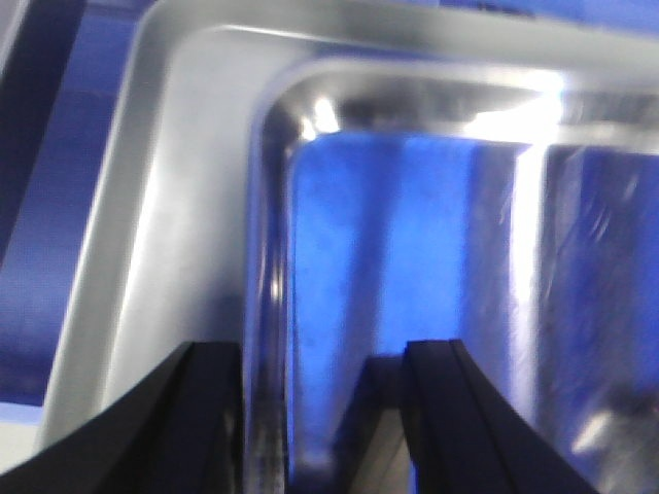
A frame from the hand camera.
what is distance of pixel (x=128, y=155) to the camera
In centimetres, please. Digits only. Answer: 16.3
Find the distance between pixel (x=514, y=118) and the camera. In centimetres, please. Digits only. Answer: 16.8
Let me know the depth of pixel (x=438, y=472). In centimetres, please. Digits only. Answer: 7.3
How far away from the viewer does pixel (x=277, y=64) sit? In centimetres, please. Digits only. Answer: 19.2
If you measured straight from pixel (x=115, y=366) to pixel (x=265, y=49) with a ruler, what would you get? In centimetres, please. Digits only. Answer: 12.3
